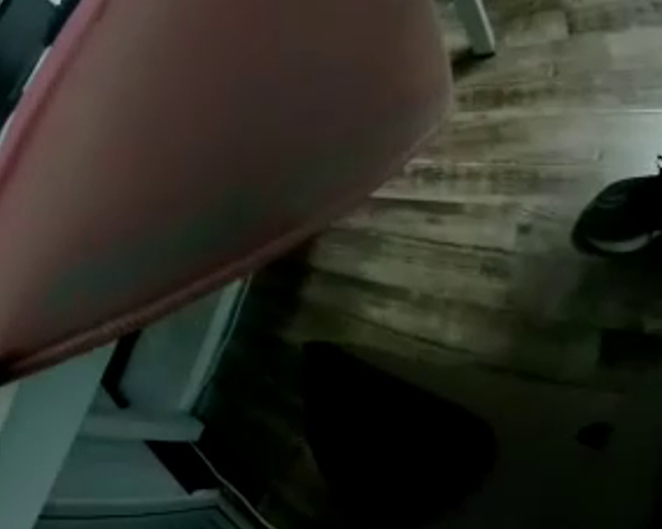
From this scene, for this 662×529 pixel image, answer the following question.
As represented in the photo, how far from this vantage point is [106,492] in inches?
25.10

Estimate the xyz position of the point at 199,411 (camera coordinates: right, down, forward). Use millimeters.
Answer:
(-355, 454, 1007)

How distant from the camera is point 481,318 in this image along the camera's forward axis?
2.458 ft

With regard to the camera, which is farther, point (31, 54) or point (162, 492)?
point (162, 492)

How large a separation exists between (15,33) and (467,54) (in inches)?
41.97

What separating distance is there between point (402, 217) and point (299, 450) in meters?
0.591

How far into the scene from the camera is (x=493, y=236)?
0.780m

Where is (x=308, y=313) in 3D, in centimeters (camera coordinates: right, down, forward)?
(-5.3, 12.4, 94.0)

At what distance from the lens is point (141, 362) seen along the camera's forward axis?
96.1 cm

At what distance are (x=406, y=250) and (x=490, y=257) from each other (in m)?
0.180

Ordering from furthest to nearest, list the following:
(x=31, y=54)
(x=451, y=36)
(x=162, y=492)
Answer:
(x=451, y=36) > (x=162, y=492) > (x=31, y=54)

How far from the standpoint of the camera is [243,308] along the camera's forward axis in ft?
3.410

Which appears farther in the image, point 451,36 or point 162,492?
point 451,36

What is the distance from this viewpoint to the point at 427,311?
2.644 feet

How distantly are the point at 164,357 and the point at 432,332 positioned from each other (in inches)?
27.51

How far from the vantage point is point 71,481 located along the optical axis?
0.592 m

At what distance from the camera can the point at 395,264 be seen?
867 mm

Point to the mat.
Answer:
(217, 75)
